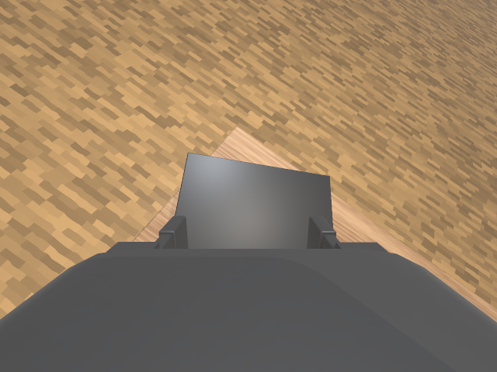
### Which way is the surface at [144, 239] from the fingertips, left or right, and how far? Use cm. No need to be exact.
11 cm to the left

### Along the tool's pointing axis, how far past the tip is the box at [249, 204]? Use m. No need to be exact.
0.08 m

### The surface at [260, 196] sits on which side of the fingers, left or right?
right

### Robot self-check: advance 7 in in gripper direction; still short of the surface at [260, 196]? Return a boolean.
false

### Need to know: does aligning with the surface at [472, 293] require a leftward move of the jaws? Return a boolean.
false

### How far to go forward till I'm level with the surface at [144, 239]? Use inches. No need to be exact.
4 in

